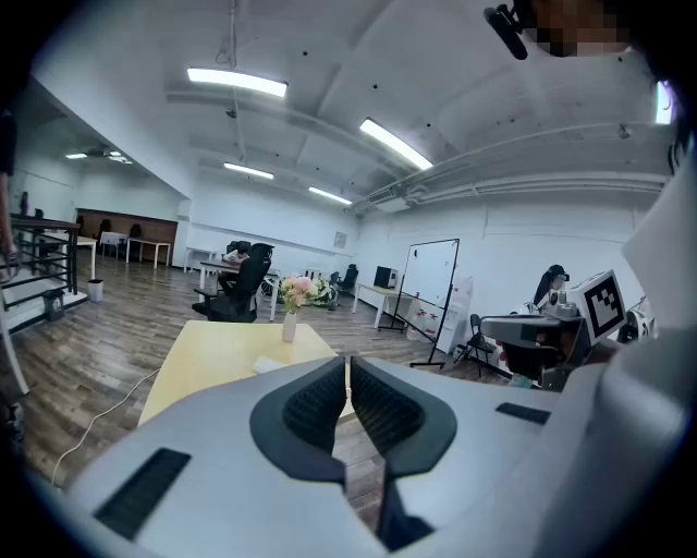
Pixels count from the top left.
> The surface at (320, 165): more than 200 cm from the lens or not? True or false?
true
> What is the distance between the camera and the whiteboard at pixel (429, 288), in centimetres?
roughly 237.9 cm
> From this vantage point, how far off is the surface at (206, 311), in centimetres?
roughly 124.5 cm
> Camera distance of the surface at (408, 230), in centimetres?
roughly 432.3 cm
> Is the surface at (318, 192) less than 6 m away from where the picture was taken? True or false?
true
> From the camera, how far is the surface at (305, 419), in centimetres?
roughly 6.2 cm
